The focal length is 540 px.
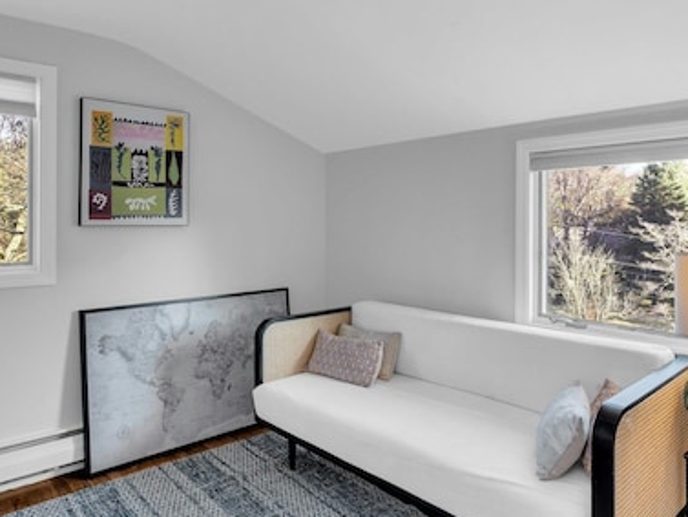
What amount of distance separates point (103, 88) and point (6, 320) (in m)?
1.32

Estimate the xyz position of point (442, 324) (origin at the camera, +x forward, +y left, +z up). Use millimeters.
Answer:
(2938, -546, -353)

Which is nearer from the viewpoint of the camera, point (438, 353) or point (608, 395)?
point (608, 395)

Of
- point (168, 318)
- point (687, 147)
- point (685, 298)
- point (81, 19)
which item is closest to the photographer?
point (685, 298)

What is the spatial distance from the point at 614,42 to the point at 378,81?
1196 millimetres

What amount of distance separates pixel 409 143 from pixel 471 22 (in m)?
1.31

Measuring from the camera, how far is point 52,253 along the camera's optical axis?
2.94 meters

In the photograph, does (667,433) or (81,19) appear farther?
(81,19)

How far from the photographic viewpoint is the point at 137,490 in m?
2.85

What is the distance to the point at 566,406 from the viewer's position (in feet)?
6.22

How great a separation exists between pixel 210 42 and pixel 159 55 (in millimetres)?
498

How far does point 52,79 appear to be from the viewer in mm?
2876

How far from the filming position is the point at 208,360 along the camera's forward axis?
11.3 ft

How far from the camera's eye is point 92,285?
309 centimetres

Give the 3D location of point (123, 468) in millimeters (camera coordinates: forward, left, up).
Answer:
(3134, 1208, -1149)

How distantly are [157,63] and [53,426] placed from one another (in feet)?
6.94

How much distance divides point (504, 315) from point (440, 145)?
108 cm

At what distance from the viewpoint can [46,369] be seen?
2.99 metres

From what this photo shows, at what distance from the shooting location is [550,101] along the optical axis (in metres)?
2.47

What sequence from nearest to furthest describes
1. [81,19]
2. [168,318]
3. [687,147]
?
1. [687,147]
2. [81,19]
3. [168,318]

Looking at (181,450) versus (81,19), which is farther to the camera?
(181,450)

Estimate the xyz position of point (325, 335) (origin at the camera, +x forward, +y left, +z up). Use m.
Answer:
(3.22, 0.10, -0.44)

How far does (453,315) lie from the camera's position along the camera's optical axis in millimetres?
3126
